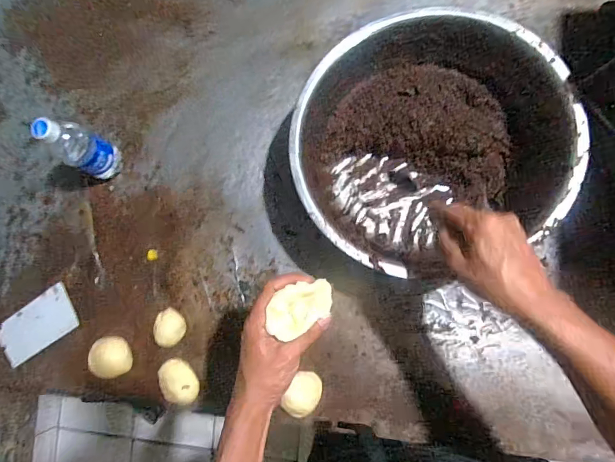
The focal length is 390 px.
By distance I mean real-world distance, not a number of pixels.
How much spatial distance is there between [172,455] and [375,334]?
117.0cm

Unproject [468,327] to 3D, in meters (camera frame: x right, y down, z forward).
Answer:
(0.240, 0.146, 0.605)

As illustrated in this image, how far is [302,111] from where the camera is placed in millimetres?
536

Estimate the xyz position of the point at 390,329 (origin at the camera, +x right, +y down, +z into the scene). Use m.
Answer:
(0.126, 0.152, 0.610)

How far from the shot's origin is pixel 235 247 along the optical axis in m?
0.644

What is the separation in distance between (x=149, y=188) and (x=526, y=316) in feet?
1.894

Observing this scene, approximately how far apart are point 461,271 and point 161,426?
1.352 m

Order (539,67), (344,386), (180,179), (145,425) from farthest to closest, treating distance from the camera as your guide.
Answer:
(145,425) → (180,179) → (344,386) → (539,67)

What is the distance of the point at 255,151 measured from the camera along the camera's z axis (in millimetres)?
663

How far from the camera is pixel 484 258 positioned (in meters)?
0.391

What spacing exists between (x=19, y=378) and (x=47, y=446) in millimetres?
379

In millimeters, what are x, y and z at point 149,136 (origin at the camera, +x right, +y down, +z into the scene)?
(-278, -165, 678)

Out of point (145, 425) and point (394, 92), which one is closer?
point (394, 92)

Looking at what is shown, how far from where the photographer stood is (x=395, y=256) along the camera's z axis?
2.027 feet

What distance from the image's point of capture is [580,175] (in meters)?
0.501

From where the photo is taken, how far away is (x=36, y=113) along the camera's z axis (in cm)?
67.3

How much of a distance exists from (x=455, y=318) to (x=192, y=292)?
0.418 metres

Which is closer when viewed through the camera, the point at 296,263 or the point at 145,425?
the point at 296,263

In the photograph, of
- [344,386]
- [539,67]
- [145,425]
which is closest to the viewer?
[539,67]

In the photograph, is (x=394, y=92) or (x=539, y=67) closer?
(x=539, y=67)

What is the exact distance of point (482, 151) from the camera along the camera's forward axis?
60.9 cm

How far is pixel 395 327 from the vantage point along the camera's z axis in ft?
2.001

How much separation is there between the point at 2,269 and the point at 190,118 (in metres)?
0.437
